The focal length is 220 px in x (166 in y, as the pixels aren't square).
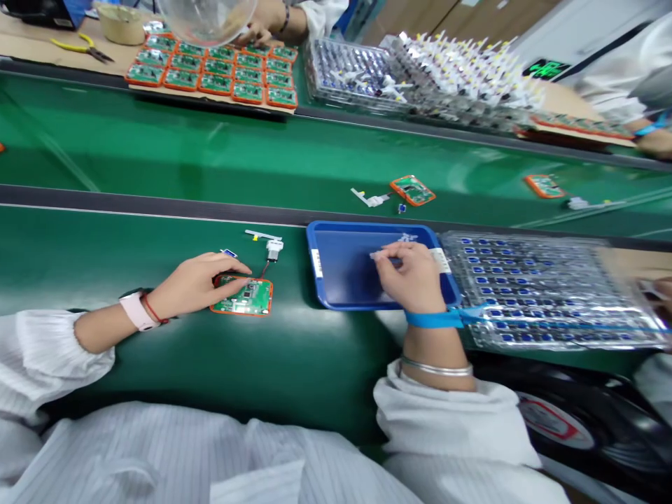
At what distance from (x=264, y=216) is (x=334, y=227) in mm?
110

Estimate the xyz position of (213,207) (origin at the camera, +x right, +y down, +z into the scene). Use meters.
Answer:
(-0.160, -0.083, 0.266)

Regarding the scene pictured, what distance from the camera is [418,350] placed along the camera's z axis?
31.5 centimetres

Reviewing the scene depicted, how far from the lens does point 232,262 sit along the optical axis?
232mm

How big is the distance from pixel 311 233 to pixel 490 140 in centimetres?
69.1

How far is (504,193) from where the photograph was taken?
178.3cm

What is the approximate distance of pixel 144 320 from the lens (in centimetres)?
15.7

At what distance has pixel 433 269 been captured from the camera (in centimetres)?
32.4

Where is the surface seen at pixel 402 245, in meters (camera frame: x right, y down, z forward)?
(0.082, -0.012, 0.372)

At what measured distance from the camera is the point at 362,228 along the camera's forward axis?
0.39 m

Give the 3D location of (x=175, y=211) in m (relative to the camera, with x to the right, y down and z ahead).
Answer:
(-0.207, -0.076, 0.243)

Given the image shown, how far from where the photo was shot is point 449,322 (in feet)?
1.02

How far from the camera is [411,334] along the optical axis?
323mm

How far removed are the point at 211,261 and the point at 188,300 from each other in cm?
5.9

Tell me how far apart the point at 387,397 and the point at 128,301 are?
0.32 meters

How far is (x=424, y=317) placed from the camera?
0.31m
